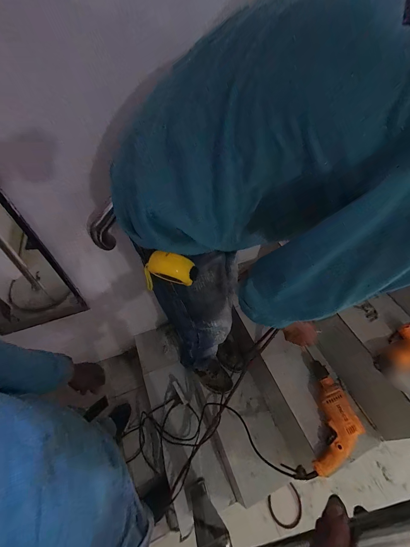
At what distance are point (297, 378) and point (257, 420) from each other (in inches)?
10.51

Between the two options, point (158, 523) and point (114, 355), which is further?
point (114, 355)

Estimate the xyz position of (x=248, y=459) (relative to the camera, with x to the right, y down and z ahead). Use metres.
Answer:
(0.153, 0.659, 0.842)

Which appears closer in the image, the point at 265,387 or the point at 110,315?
the point at 265,387

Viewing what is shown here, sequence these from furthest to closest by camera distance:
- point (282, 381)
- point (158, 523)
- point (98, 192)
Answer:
1. point (158, 523)
2. point (282, 381)
3. point (98, 192)

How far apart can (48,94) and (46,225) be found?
479mm

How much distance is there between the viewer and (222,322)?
1.976ft

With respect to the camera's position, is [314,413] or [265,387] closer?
[314,413]

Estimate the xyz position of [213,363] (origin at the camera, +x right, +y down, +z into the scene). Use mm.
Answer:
(34, 372, 980)

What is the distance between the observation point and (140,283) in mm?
1023

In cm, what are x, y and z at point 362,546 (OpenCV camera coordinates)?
(13.2, 22.8, 19.9)

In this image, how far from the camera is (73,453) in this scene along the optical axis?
0.317m

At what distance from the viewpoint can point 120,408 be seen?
4.188 ft

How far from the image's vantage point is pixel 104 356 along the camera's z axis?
139.6cm

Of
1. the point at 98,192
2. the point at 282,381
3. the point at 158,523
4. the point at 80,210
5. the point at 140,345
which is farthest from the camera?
the point at 140,345

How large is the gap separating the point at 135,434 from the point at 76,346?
540 millimetres

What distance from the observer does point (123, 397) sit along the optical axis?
1.305 m

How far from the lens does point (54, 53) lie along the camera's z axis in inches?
8.67

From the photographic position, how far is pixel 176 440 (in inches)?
42.09

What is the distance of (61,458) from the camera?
29.2 cm

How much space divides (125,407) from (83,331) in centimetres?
48.4

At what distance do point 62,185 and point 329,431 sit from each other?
3.408 ft

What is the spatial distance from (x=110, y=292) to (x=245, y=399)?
730 mm
